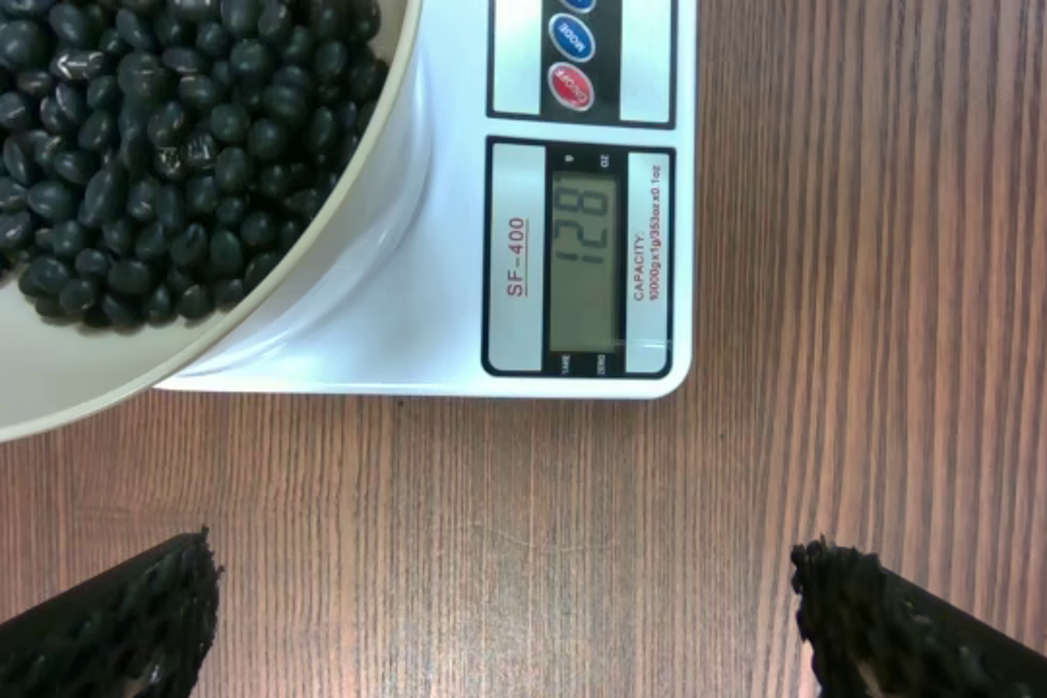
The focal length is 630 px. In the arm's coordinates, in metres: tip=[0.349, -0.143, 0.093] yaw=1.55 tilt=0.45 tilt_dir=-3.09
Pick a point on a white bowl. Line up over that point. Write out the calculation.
White bowl: at (6, 375)
Going straight down, the gripper lands at: (532, 456)
Gap right in the image ≈ -0.109 m
Gap up in the image ≈ 0.028 m
Image right, in the arm's axes = (cos(yaw), sin(yaw)) = (cos(1.55), sin(1.55)) = (0.021, 1.000)
Image up, in the arm's axes = (-sin(yaw), cos(yaw)) = (-1.000, 0.021)
Move = gap right · image right + gap up · image up = -0.109 · (0.021, 1.000) + 0.028 · (-1.000, 0.021) = (-0.030, -0.108) m
New position = tip + move = (0.349, -0.143) + (-0.030, -0.108) = (0.319, -0.251) m
Length of the move = √((-0.030)² + (-0.108)²) = 0.112 m
Lined up already (within 0.02 m)? 0.112 ≥ 0.02, so no
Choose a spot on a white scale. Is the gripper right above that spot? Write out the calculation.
White scale: at (518, 299)
Going straight down, the gripper lands at: (532, 456)
Gap right in the image ≈ -0.004 m
Gap up in the image ≈ 0.048 m
Image right, in the arm's axes = (cos(yaw), sin(yaw)) = (cos(1.55), sin(1.55)) = (0.021, 1.000)
Image up, in the arm's axes = (-sin(yaw), cos(yaw)) = (-1.000, 0.021)
Move = gap right · image right + gap up · image up = -0.004 · (0.021, 1.000) + 0.048 · (-1.000, 0.021) = (-0.048, -0.003) m
New position = tip + move = (0.349, -0.143) + (-0.048, -0.003) = (0.301, -0.146) m
Length of the move = √((-0.048)² + (-0.003)²) = 0.048 m
Lined up (within 0.02 m)? 0.048 ≥ 0.02, so no
